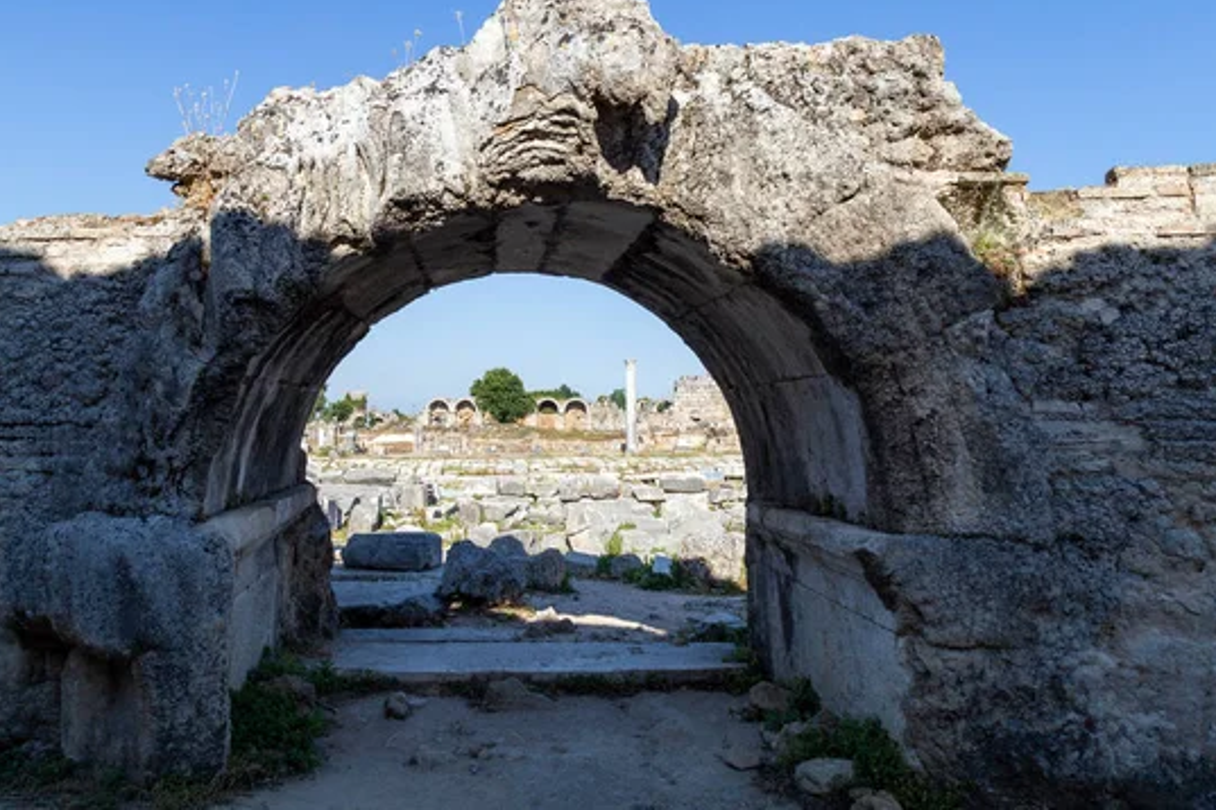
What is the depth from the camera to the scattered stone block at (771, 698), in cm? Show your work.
Opposite edges: (747, 697), (790, 697)
Physical size parallel to the image plane ≈ 25.1 cm
Apparent size = 790 - 747 = 43 px
Focal length ≈ 900 px
Distance from the camera = focal length × physical size / apparent size = 900 × 25.1 / 43 = 525.3 cm
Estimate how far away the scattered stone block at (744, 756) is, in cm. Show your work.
Opposite edges: (720, 754), (763, 760)
Physical size parallel to the image plane ≈ 22.7 cm
Apparent size = √((763 - 720)² + (760 - 754)²) = 43 px
Distance from the camera = focal length × physical size / apparent size = 900 × 22.7 / 43 = 475.1 cm
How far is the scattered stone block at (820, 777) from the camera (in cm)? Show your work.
Opposite edges: (793, 776), (854, 776)
Physical size parallel to the image plane ≈ 28.0 cm
Apparent size = 854 - 793 = 61 px
Distance from the camera = focal length × physical size / apparent size = 900 × 28.0 / 61 = 413.1 cm
